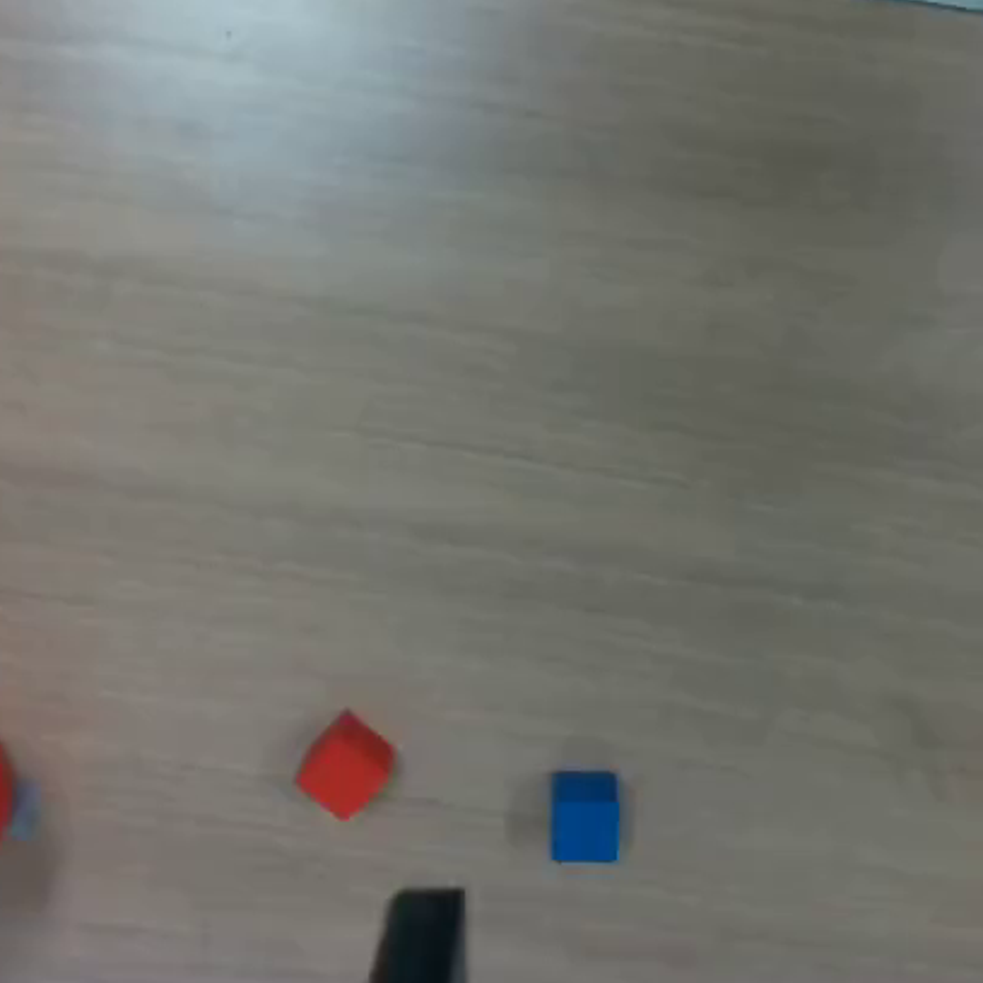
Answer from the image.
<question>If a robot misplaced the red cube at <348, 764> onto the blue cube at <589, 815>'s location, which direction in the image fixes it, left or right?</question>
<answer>Left.</answer>
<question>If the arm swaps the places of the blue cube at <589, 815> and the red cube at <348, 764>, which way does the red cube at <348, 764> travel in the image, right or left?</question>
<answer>Right.</answer>
